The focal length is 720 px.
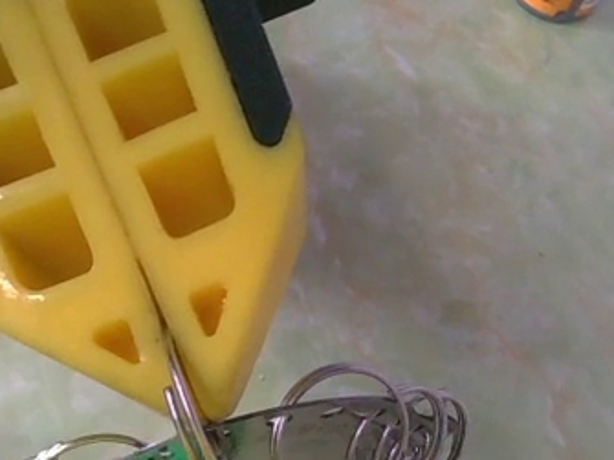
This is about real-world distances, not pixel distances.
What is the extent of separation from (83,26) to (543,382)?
276mm

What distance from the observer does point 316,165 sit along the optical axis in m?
0.36

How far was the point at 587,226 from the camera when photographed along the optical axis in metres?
0.37

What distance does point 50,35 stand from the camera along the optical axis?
0.09 m

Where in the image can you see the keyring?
(413, 438)

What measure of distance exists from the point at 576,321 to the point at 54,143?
0.972ft

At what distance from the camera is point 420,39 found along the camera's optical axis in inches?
16.62

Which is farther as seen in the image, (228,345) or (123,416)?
(123,416)

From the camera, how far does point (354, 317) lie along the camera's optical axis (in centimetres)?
31.7

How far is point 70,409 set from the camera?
27.4 cm

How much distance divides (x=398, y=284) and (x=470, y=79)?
143mm

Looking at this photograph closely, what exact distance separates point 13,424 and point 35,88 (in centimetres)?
21.9

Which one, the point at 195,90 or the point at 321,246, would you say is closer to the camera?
the point at 195,90

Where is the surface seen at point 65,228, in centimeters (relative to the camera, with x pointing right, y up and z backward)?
(-3.1, 0.0, -9.1)

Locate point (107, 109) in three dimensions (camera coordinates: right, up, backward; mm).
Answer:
(-24, 15, -86)

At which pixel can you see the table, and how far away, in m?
(605, 237), 0.364 m

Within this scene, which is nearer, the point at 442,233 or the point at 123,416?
the point at 123,416

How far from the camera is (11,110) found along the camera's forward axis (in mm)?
85

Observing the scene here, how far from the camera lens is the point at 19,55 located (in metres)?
0.09
